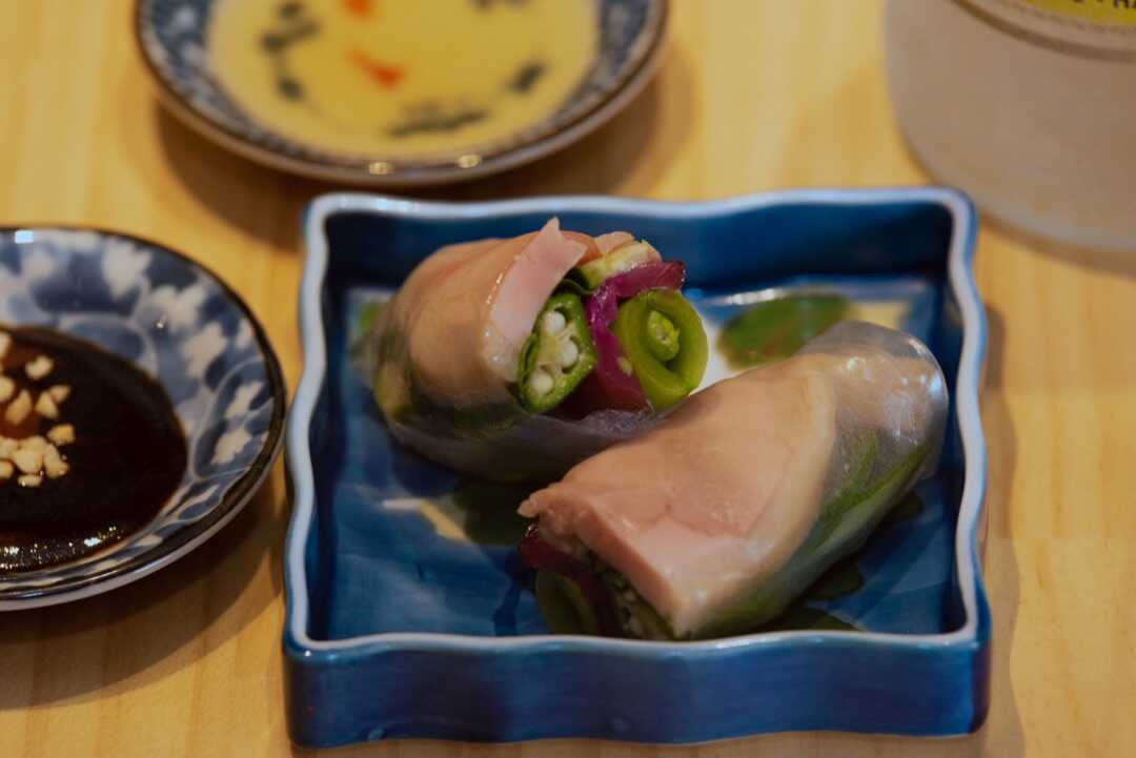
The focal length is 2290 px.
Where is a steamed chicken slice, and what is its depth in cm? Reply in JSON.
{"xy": [705, 492], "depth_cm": 43.4}
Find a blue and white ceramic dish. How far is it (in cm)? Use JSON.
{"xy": [454, 557], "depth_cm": 46.9}
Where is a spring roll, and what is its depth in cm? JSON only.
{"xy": [746, 488], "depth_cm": 43.4}
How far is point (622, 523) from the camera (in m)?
0.43
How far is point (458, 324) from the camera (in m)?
0.45
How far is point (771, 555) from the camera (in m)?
0.43
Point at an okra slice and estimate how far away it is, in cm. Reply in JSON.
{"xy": [555, 354], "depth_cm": 44.2}
